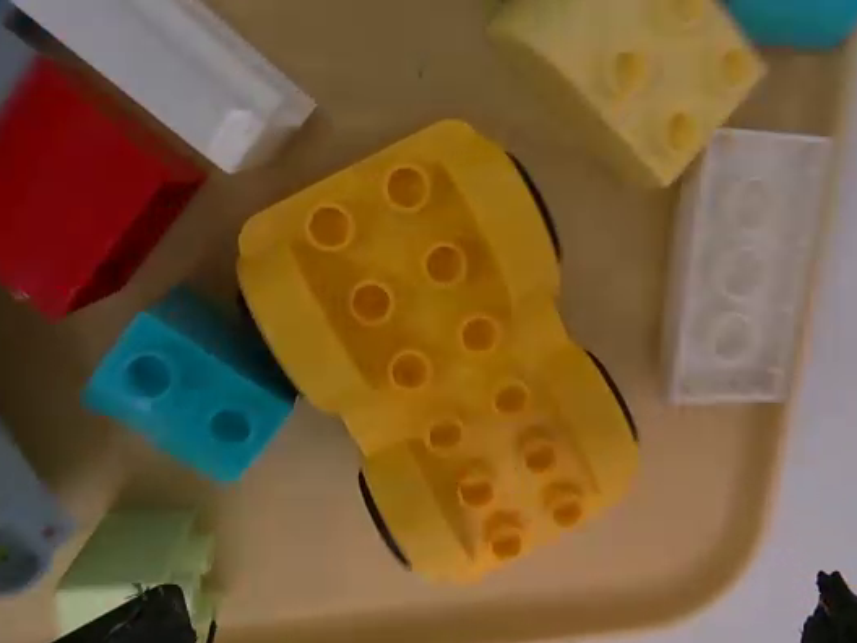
**Question:** Turn this picture through a full turn: is the pale yellow block near column 637, row 73 then on the right or left of it?
**Answer:** right

**Question:** If the photo is revealed on screen with an upward wipe, which of the pale yellow block near column 637, row 73 or the blue block near column 192, row 385 shows up first?
**Answer:** the blue block

**Question:** To slide the blue block near column 192, row 385 to the nearest side edge of the photo, which way should it move, left or right?
**Answer:** left

**Question:** If the blue block near column 192, row 385 and the white block near column 750, row 268 were both pushed leftward across the camera's view, which of the white block near column 750, row 268 or the blue block near column 192, row 385 would be in the lead?
**Answer:** the blue block

**Question:** The pale yellow block near column 637, row 73 would vanish from the frame earliest under a pan in which direction, left or right?
**Answer:** left

**Question:** Suppose the white block near column 750, row 268 is slid to the left in the camera's view while the gripper stays still. Relative to the gripper, is the white block near column 750, row 268 moving away from it or toward it?
**Answer:** toward it

